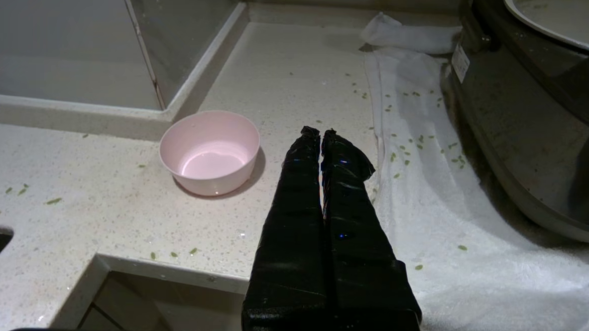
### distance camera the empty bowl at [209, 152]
Around 0.433 m.

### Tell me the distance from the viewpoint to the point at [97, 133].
I'd estimate 0.448 m.

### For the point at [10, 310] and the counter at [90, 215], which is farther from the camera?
That's the counter at [90, 215].

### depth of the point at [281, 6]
Depth: 0.711 m.

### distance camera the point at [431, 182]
Roughly 0.411 m from the viewpoint.

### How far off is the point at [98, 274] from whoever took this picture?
Depth: 0.341 m.

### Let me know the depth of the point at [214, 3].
Depth: 0.560 m.

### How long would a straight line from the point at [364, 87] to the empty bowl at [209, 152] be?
~0.287 m

